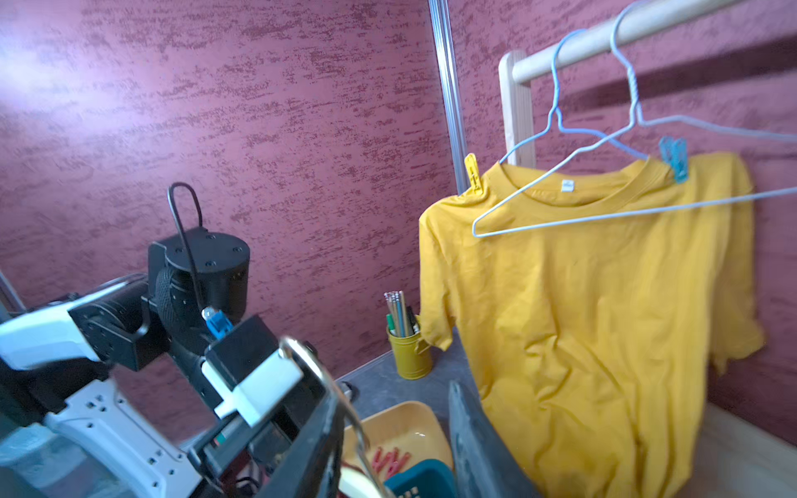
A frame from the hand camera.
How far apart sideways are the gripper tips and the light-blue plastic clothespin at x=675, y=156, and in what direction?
339 millimetres right.
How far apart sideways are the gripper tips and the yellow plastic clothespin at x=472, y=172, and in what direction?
110 millimetres right.
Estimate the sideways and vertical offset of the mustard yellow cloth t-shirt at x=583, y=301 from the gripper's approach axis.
287 millimetres right, then 177 millimetres down.
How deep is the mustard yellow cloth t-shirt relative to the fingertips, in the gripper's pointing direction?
285 millimetres.
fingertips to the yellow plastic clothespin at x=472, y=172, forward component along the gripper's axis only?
341 millimetres.
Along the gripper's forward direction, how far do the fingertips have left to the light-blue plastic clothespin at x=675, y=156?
286 millimetres.
